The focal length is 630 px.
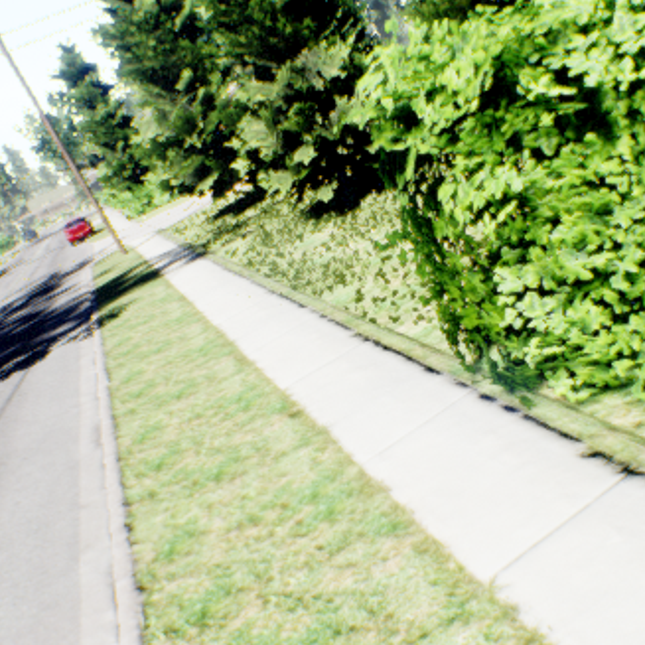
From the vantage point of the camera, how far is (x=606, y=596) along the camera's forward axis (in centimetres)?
304

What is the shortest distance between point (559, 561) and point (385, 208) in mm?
11071

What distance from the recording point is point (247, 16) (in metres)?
13.5

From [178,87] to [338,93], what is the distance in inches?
371

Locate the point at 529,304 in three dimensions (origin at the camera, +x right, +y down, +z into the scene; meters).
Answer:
(1.39, -0.12, 4.11)

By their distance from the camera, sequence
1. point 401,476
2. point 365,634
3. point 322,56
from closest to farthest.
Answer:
point 365,634 < point 401,476 < point 322,56

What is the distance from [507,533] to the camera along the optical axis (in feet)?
12.2

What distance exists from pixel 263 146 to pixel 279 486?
10859 mm

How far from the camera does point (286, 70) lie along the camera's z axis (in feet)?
43.5

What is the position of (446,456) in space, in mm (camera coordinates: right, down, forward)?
(948, 1013, 4674)

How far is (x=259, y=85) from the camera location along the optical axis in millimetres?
14407

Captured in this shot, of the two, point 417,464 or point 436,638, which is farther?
point 417,464

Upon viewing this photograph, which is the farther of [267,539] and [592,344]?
[267,539]

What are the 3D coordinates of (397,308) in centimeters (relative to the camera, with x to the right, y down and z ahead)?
(99, -17, 805)

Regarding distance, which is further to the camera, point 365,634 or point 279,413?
point 279,413

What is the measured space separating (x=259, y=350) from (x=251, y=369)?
0.62 m

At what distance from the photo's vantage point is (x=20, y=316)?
78.3 ft

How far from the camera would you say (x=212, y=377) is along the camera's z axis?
8.55m

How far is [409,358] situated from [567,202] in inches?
104

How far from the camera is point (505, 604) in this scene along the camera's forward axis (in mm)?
3274

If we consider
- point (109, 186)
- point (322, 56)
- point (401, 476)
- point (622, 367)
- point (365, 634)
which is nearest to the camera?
point (365, 634)

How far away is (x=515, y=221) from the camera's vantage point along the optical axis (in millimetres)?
3906

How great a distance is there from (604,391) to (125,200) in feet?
147
